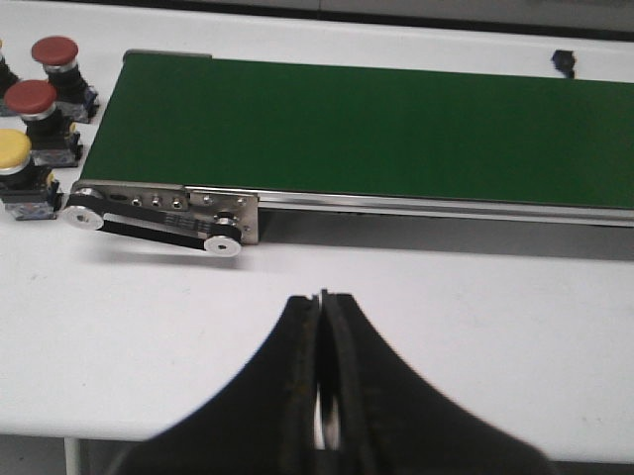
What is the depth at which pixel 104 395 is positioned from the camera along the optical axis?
0.330 meters

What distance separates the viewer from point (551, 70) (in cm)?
57.2

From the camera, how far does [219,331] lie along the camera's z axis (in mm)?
362

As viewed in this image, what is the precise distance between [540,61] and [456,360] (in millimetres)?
399

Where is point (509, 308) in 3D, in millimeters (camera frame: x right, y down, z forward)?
(153, 74, 390)

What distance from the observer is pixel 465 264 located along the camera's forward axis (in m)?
0.411

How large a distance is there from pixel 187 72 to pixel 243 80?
0.160 feet

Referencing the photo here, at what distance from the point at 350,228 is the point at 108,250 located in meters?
0.201

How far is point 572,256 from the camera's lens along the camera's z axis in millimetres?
423

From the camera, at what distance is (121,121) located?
38.6cm

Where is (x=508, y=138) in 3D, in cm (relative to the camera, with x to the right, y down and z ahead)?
(15.8, -6.4, 40.3)

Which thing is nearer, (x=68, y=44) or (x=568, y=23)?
(x=68, y=44)

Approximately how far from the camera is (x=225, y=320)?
36.7cm

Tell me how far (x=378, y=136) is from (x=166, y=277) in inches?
8.03

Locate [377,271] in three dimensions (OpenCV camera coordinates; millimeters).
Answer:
(50, 47, 401)

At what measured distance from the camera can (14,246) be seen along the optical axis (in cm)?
39.2

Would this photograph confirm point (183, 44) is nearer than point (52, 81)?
No

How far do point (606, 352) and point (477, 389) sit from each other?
0.360 feet

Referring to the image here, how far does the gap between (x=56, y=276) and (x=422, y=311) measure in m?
0.286

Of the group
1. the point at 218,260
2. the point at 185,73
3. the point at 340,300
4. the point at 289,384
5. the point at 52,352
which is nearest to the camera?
the point at 289,384

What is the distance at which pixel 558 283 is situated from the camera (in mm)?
406

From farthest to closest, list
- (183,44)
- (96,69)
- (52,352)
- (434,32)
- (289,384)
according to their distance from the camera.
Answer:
(434,32)
(183,44)
(96,69)
(52,352)
(289,384)

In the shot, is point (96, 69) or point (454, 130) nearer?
point (454, 130)
